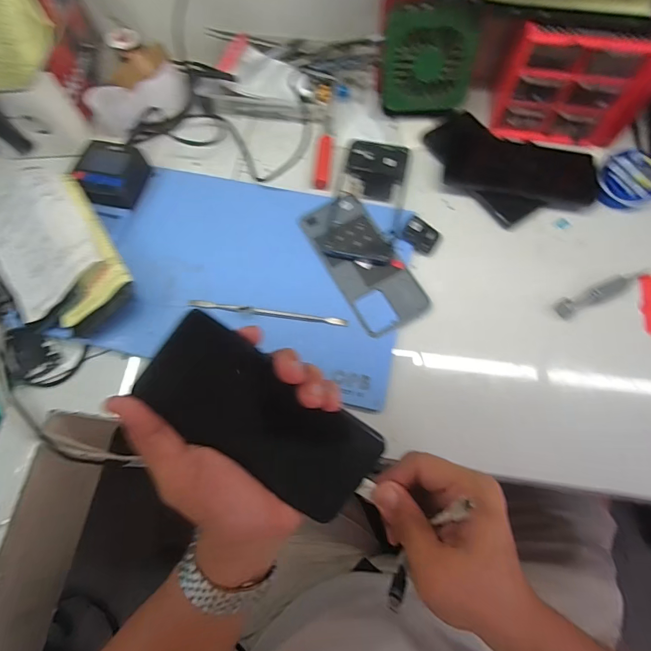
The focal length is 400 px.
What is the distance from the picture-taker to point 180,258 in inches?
16.71

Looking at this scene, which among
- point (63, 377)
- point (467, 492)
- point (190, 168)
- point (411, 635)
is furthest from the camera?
point (190, 168)

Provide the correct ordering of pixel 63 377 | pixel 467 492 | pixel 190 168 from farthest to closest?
pixel 190 168 → pixel 63 377 → pixel 467 492

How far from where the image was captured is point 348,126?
1.583 feet

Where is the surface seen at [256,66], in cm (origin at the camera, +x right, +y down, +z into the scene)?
(-8.6, -32.3, 48.3)

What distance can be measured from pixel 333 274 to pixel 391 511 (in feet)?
0.74

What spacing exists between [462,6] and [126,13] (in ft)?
1.23

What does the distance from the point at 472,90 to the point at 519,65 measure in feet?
0.34

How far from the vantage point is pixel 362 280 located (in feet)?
1.33

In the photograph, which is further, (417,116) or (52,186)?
(417,116)

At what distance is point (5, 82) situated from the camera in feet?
1.45

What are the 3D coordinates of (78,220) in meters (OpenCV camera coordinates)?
(-0.241, -0.103, 0.387)

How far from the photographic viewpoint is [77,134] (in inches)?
19.00

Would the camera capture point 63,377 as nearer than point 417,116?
Yes

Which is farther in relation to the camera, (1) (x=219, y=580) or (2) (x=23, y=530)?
(2) (x=23, y=530)

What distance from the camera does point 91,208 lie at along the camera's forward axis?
405 mm

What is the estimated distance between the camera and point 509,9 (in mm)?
368

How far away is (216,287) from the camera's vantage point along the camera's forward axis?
41.3 cm

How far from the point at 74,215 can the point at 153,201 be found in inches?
3.31

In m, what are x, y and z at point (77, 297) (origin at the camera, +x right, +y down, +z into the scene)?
(-0.235, -0.027, 0.378)

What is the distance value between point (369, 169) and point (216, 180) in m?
0.18

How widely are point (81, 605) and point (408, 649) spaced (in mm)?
989

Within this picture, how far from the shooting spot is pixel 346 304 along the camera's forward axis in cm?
39.7
